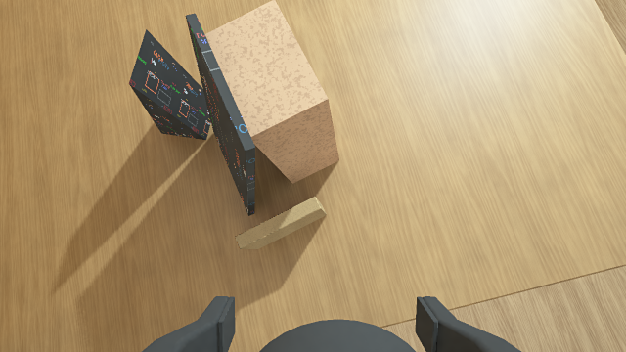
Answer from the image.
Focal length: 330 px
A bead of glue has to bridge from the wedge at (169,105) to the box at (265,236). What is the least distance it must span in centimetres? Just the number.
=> 15.1
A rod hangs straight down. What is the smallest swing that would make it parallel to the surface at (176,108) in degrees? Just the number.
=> 0
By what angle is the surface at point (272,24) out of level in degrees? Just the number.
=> 0
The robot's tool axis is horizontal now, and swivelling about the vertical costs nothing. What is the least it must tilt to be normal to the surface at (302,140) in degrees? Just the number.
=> 0
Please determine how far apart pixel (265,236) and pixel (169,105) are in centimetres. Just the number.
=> 17.7
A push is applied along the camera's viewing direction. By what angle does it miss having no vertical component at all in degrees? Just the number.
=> 75
